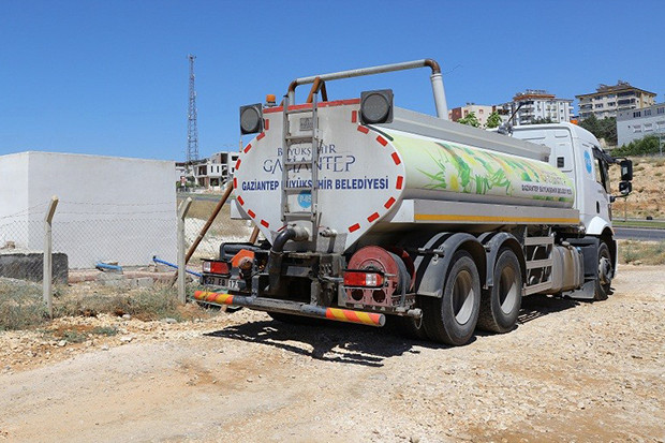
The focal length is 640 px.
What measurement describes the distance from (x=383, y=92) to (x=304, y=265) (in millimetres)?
2057

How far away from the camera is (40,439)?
442cm

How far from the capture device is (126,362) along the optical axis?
6.44 m

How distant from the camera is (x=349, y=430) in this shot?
15.0 ft

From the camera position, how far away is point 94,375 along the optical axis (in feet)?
19.6

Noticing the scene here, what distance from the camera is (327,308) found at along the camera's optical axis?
6.62m

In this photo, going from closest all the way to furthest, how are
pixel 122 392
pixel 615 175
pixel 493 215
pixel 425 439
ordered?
1. pixel 425 439
2. pixel 122 392
3. pixel 493 215
4. pixel 615 175

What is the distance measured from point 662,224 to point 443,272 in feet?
144

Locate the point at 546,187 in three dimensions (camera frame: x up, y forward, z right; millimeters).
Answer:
(529, 9852, 3301)

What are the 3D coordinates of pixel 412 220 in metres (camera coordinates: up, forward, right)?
(0.01, 6.58, 0.82)

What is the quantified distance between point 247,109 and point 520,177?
3.98m

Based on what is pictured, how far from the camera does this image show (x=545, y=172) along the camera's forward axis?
32.9ft

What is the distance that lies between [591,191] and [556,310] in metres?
2.40

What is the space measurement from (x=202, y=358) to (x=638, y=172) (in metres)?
67.6

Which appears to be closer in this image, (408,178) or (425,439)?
(425,439)

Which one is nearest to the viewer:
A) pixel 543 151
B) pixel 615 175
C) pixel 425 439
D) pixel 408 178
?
pixel 425 439

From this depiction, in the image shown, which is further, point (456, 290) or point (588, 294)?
point (588, 294)

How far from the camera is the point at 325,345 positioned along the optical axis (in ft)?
24.3

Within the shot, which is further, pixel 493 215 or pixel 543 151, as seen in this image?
pixel 543 151

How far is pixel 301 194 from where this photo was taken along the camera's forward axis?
7.28 meters

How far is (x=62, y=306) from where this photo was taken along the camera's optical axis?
28.1 feet

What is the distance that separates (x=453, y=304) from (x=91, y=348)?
416cm

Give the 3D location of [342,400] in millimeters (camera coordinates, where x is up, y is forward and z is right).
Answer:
(-1492, 5320, 85)
